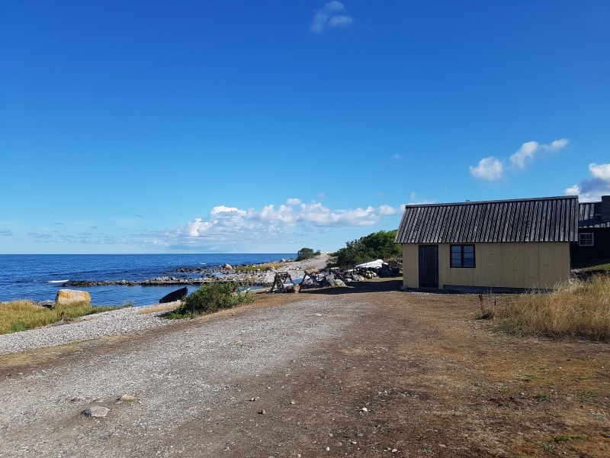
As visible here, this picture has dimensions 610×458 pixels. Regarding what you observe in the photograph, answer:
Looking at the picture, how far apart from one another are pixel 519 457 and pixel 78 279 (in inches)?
2581

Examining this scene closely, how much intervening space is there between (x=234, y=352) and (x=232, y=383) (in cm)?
256

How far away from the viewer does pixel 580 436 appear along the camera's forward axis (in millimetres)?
5184

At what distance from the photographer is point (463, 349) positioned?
1007cm

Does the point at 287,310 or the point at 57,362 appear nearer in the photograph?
the point at 57,362

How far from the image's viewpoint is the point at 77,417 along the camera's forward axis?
21.3ft

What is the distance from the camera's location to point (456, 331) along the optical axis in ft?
40.3

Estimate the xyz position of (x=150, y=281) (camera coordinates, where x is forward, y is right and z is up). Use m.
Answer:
(54.44, -18.51, -6.26)

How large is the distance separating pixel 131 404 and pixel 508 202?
68.6 feet

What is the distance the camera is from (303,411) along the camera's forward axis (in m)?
6.44

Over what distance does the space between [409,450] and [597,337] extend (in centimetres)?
773

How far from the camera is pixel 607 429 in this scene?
17.6 ft

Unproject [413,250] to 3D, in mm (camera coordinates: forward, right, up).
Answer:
(23734, 5678, -1136)

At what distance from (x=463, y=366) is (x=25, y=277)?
7696cm

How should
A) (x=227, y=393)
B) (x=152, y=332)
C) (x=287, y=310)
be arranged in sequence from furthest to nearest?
(x=287, y=310) > (x=152, y=332) > (x=227, y=393)

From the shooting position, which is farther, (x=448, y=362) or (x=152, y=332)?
(x=152, y=332)

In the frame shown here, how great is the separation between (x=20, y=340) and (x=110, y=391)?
836 centimetres

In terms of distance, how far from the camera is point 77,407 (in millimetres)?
6945

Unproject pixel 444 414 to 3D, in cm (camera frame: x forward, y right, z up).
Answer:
(611, 187, -250)

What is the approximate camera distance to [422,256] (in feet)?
77.3

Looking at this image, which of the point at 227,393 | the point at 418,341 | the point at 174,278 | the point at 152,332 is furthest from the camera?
the point at 174,278

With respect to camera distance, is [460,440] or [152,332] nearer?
[460,440]

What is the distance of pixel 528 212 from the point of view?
21.9 m
